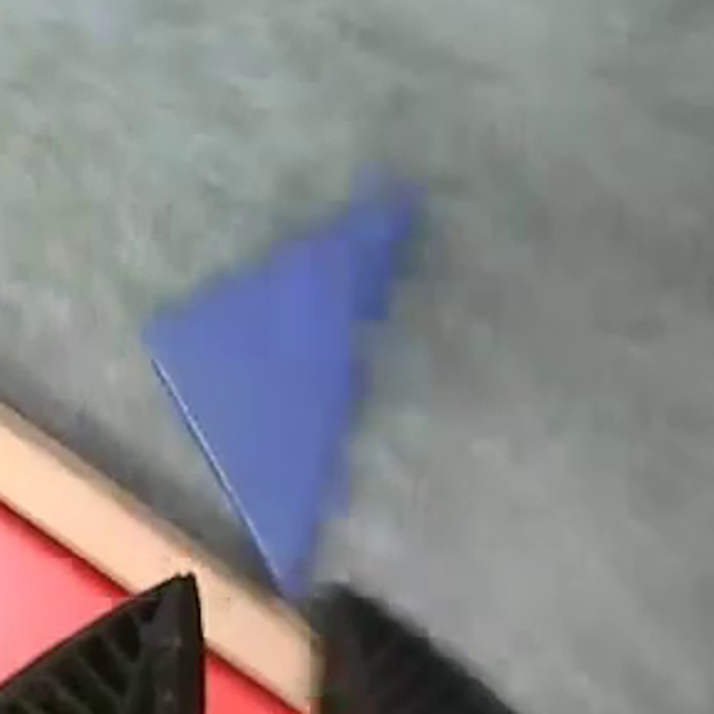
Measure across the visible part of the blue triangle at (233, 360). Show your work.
Real size ≈ 3.4 cm
Endpoints: (145, 337), (359, 393)
Size in the image = √((359 − 145)² + (393 − 337)²) = 221 px
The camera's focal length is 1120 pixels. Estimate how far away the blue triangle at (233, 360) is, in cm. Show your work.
Distance from the camera = focal length × real size ÷ size in the image = 1120 × 3.4 ÷ 221 = 17.2 cm
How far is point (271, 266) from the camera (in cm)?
17.1
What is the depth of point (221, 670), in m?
0.181
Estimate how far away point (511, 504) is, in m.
0.182
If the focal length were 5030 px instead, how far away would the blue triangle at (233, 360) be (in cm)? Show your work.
Distance from the camera = focal length × real size ÷ size in the image = 5030 × 3.4 ÷ 221 = 77.4 cm
